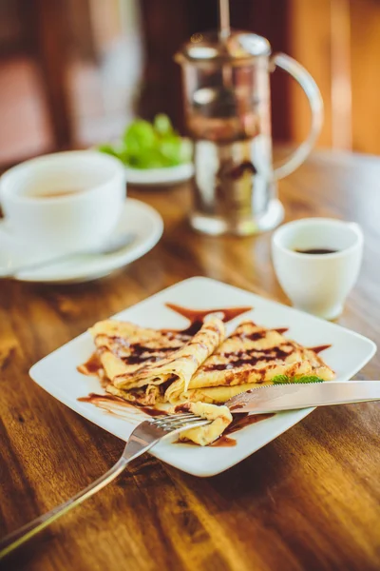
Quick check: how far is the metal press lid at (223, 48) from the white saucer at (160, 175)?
approximately 8.6 inches
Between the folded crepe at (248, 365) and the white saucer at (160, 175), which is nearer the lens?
the folded crepe
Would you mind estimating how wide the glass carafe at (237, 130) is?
approximately 4.8 inches
